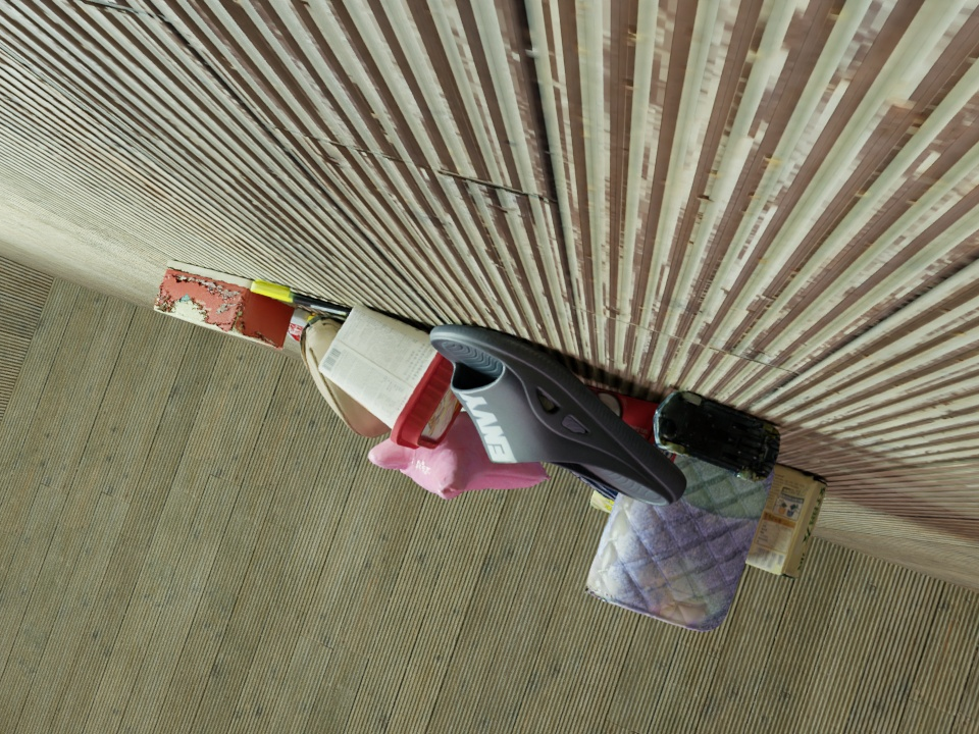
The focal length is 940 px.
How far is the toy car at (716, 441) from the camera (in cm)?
72.8
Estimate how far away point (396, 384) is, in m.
0.848
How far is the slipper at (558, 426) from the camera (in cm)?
80.2
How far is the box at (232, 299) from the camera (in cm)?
109.9
